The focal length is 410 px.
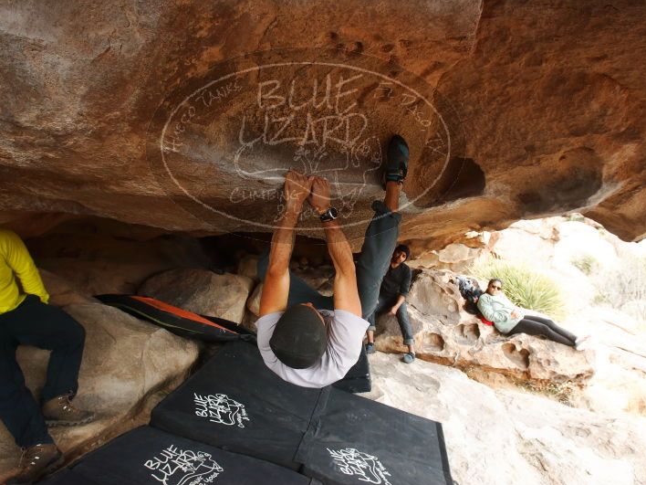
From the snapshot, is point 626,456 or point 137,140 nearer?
point 137,140

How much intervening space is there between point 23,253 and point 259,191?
1.49 meters

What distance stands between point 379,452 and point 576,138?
2.31 metres

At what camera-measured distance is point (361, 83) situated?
5.68 feet

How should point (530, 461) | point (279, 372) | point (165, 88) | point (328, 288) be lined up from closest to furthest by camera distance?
point (165, 88) < point (279, 372) < point (530, 461) < point (328, 288)

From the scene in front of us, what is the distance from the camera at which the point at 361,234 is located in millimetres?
3008

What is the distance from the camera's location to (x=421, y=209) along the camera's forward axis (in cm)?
324

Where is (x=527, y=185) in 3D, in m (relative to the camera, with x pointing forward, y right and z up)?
(2.84, 1.38, 0.38)

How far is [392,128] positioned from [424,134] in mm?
247

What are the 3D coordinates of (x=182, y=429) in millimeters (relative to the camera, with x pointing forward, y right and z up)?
(2620, -913, -1209)

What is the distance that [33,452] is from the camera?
83.7 inches

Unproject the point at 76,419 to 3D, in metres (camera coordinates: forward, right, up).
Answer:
(2.41, -1.49, -1.07)

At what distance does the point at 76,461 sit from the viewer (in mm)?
2209

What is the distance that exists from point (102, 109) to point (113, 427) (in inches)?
85.5

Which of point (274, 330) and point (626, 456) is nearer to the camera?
point (274, 330)

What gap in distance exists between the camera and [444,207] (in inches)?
128

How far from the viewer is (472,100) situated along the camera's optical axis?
2092 millimetres

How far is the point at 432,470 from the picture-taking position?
2.80m

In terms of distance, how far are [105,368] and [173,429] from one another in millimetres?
642

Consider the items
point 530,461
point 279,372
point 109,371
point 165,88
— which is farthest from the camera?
point 530,461

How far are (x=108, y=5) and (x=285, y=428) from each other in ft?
8.57

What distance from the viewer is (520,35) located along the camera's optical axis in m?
1.68

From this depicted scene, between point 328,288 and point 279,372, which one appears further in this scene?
point 328,288
